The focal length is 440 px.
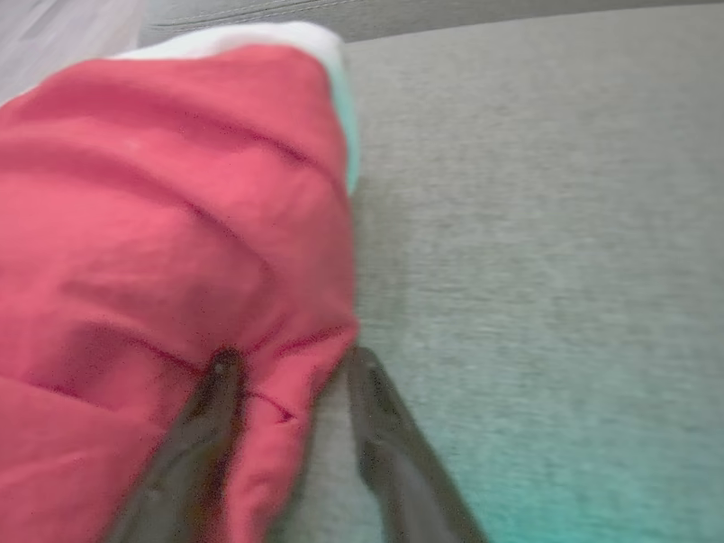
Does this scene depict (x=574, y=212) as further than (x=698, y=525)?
Yes

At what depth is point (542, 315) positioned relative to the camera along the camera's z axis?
0.11 meters

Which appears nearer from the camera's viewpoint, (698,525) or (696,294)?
(698,525)

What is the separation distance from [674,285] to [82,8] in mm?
1903

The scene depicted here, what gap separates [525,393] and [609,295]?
0.03 meters

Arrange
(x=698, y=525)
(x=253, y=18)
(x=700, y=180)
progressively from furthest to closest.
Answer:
(x=253, y=18) > (x=700, y=180) > (x=698, y=525)

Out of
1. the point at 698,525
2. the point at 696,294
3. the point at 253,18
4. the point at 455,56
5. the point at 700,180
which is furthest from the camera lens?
the point at 253,18

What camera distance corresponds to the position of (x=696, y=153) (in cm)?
13.9

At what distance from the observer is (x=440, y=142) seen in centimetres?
15.4

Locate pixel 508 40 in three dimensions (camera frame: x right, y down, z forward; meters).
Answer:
(0.056, -0.090, 0.196)

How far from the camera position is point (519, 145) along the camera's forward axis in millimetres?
149

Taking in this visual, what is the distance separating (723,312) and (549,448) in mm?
51

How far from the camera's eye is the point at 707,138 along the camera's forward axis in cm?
14.3

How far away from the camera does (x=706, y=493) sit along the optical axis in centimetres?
8.3

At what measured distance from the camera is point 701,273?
0.11 metres

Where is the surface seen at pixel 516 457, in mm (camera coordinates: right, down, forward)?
(30, 36, 87)

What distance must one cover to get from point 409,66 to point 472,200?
88 mm

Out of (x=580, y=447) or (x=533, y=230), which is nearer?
(x=580, y=447)

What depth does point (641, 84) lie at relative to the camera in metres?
0.16

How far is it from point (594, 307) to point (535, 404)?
2.9 centimetres

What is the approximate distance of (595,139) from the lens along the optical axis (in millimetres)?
148

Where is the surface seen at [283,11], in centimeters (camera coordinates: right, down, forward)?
(-6.2, -20.0, 36.1)
